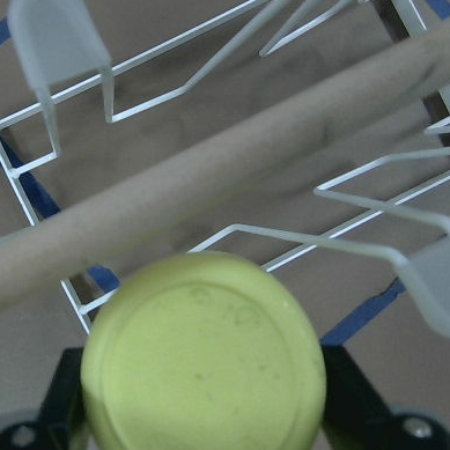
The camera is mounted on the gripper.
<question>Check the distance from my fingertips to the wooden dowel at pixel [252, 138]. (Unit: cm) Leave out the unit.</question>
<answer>8.3</answer>
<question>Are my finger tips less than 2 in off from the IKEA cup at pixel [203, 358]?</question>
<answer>Yep.</answer>
